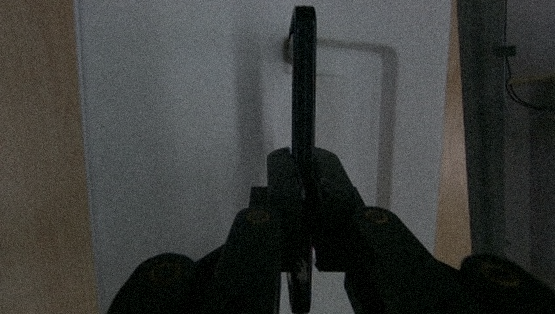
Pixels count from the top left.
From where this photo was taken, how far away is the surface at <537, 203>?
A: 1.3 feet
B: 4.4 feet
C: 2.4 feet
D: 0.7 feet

B

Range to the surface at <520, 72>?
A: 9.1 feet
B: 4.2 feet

B

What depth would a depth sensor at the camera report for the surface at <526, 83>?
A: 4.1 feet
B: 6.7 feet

A

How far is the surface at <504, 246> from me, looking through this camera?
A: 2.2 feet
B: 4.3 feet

B

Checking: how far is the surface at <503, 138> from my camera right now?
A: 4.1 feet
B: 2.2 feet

A

